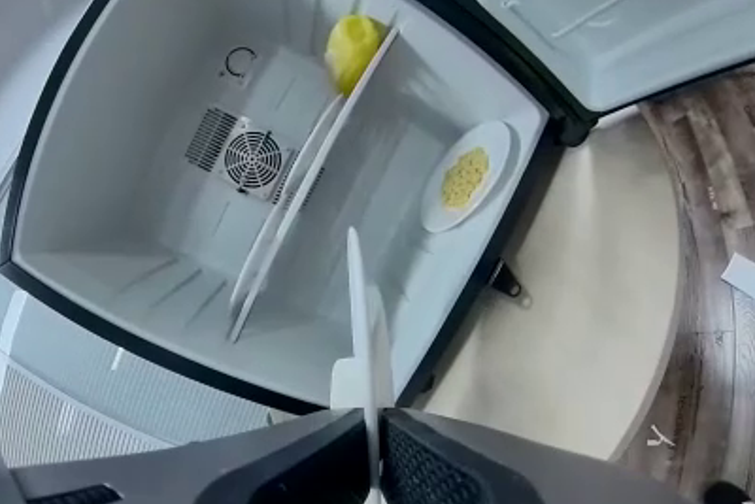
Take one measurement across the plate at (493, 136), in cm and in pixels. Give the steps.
Real span ≈ 15.3 cm
Edge pixels: (424, 227), (506, 125)
Span in the image = sqrt((506 - 424)^2 + (227 - 125)^2) = 131 px
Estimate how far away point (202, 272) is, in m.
0.375
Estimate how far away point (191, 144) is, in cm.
35.4
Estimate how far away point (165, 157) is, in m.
0.342
